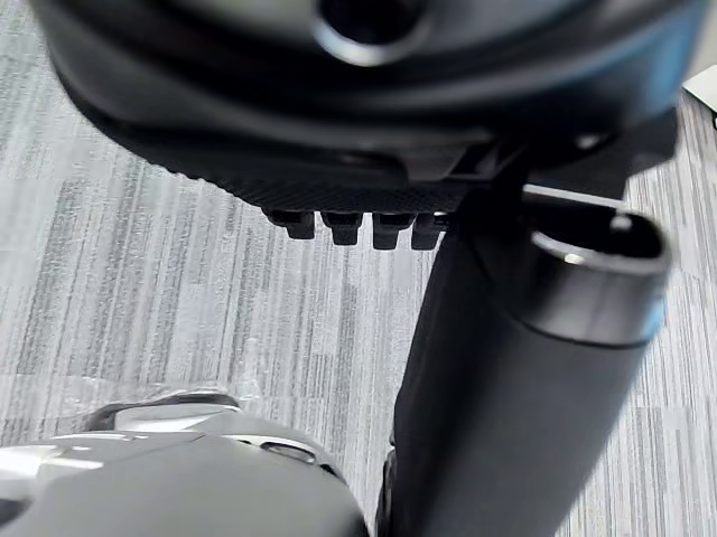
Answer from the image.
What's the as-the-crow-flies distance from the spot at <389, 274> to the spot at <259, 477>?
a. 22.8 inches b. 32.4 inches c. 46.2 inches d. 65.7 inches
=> a
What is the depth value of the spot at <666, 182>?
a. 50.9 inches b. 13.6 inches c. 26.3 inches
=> a
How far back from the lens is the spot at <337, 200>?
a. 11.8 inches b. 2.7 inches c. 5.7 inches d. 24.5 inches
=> b
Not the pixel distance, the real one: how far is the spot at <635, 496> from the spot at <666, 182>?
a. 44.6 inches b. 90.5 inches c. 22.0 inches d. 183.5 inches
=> a
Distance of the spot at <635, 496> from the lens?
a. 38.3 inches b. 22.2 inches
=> a
